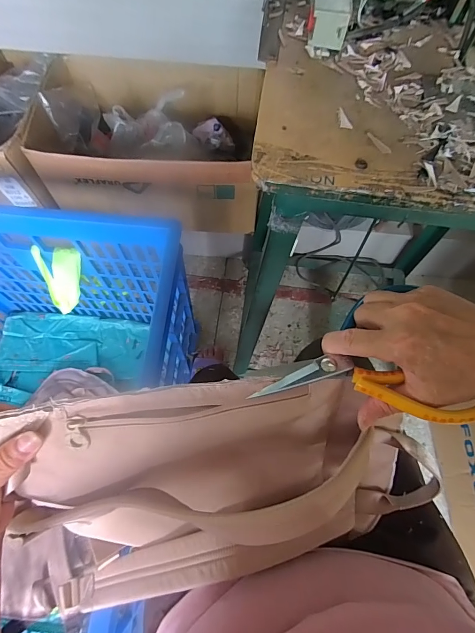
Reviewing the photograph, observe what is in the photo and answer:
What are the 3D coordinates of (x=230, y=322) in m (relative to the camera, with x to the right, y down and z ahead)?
(-0.022, 0.020, 1.089)

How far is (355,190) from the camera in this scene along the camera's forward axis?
33.7cm

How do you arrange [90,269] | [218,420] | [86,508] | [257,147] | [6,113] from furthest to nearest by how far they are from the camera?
[6,113]
[90,269]
[257,147]
[86,508]
[218,420]

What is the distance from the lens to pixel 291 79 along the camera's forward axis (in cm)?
39.9

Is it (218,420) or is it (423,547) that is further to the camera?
(423,547)

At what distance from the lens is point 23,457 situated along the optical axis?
238 mm

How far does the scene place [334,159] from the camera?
352 millimetres

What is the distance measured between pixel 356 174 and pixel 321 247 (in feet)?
2.459

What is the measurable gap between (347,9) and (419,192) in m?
0.235

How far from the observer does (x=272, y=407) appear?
27.0 centimetres

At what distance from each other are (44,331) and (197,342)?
1.528 ft

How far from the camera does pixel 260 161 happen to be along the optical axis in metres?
0.347

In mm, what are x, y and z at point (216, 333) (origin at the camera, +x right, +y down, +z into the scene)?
(-67, 54, 1070)

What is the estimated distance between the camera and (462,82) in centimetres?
40.0

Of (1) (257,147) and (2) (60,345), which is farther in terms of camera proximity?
(2) (60,345)

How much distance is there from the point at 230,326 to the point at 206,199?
0.408 metres

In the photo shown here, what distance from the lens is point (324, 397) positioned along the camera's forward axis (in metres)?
0.272

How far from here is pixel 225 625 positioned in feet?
1.045

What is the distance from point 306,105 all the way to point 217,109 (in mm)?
658

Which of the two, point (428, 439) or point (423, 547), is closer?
point (423, 547)

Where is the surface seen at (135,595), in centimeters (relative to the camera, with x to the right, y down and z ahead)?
(-11.1, 30.4, 37.3)

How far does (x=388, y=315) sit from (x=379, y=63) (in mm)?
350

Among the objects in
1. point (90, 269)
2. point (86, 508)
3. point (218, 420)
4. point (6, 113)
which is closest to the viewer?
point (218, 420)
